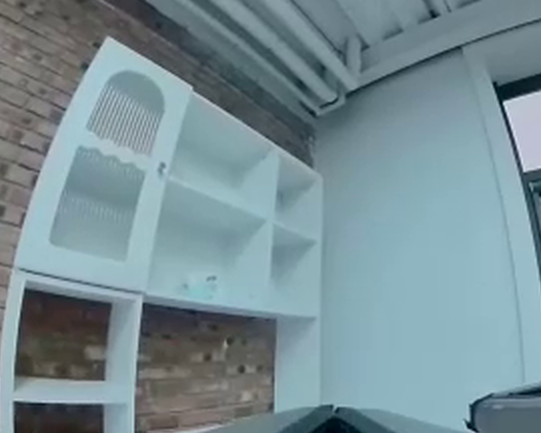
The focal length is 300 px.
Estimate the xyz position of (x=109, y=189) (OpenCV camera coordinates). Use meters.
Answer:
(-0.396, -0.071, 0.735)

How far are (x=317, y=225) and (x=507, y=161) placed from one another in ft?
2.953

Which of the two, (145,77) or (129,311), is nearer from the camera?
(129,311)

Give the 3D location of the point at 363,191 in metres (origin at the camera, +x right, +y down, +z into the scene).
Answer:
(0.488, -0.141, 1.556)

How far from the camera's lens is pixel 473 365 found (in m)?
0.892

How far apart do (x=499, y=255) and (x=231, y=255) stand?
42.37 inches

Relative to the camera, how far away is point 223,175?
1.298 metres

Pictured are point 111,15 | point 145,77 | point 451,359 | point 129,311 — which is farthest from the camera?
point 111,15

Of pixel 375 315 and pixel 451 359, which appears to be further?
pixel 375 315

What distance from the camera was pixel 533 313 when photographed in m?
0.800

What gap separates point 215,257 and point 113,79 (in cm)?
69.8

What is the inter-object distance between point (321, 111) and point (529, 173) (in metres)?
1.224

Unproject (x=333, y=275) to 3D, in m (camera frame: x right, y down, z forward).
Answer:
(0.317, 0.302, 1.497)

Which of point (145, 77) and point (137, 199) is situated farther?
point (145, 77)

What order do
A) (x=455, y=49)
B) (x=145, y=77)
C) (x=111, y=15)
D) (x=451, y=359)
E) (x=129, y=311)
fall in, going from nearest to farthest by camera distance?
(x=129, y=311)
(x=145, y=77)
(x=451, y=359)
(x=111, y=15)
(x=455, y=49)

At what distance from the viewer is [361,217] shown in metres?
1.503

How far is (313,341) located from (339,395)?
0.382 m

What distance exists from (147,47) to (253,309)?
3.895 ft

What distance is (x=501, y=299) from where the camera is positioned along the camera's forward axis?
909 mm

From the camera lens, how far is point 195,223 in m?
1.151

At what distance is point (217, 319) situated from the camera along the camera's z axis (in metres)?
1.202

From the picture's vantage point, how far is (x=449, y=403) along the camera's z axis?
0.899m

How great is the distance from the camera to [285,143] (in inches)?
70.67
